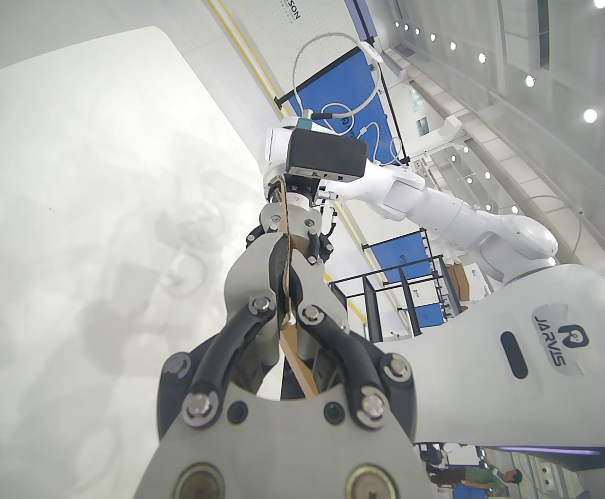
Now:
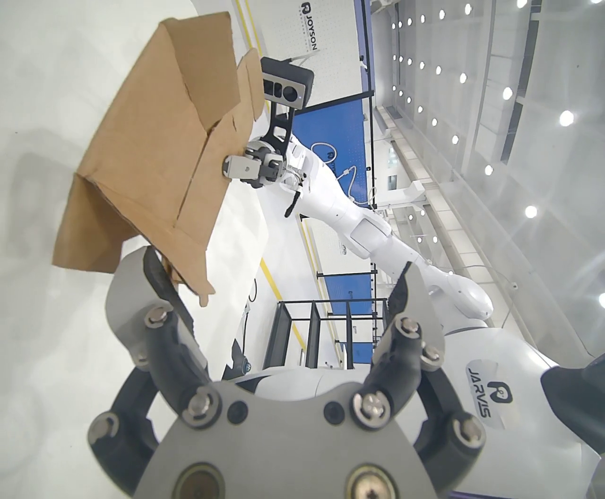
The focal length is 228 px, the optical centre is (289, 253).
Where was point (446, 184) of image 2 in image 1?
[486, 109]
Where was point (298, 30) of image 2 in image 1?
[276, 4]
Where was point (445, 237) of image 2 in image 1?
[499, 170]
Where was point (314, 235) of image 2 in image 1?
[350, 210]
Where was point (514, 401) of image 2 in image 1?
[591, 342]
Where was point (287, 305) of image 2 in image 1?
[338, 284]
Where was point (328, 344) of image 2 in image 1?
[390, 314]
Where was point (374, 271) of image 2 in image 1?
[423, 229]
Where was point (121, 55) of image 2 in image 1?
[112, 107]
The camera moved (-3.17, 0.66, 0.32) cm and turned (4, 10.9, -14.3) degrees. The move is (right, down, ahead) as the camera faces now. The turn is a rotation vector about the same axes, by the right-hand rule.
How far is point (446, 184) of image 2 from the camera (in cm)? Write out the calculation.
Match in image 1: (486, 109)
Lens distortion: too large to triangulate
Estimated depth: about 481.0 cm
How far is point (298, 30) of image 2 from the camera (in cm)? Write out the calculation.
Match in image 1: (276, 4)
Lens distortion: too large to triangulate
Estimated depth: about 216.2 cm
